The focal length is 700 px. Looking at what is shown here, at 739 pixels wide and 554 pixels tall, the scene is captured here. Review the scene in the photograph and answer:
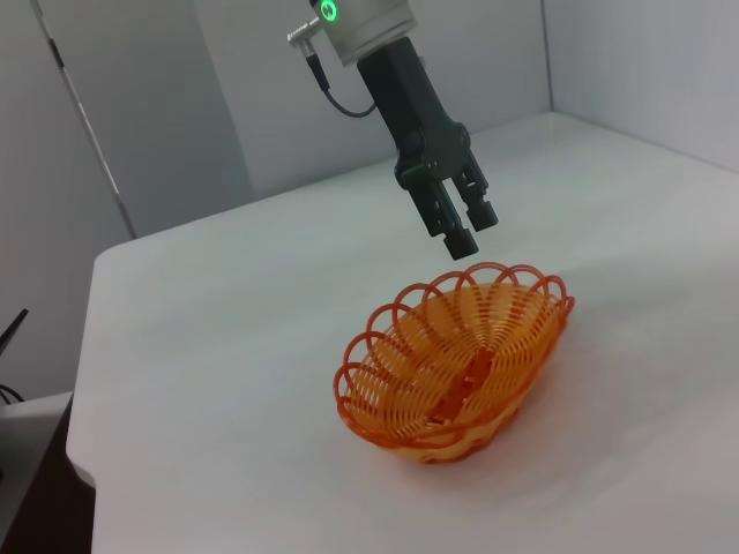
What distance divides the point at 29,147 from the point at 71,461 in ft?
2.372

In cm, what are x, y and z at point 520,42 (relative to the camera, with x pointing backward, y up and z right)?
(-88.4, 29.8, 18.0)

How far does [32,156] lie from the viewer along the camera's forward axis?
3.443 ft

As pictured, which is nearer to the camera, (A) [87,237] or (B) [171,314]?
(B) [171,314]

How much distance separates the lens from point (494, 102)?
906 mm

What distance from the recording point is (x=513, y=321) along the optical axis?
0.456 m

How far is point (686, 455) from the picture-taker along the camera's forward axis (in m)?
0.355

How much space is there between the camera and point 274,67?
0.811 meters

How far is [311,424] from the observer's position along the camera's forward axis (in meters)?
0.445

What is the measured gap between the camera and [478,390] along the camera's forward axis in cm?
42.9

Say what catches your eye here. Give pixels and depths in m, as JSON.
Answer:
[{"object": "basket", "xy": [455, 361], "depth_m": 0.457}]

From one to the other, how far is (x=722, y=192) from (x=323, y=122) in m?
0.454

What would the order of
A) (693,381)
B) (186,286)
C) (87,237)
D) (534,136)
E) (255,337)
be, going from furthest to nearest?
(87,237) → (534,136) → (186,286) → (255,337) → (693,381)

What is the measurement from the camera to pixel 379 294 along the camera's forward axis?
1.889ft

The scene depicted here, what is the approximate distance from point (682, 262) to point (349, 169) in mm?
471

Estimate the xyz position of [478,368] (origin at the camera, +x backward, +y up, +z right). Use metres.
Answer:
(-0.449, -0.058, 0.065)

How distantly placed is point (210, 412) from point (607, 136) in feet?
1.783

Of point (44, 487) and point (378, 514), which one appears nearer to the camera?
point (378, 514)
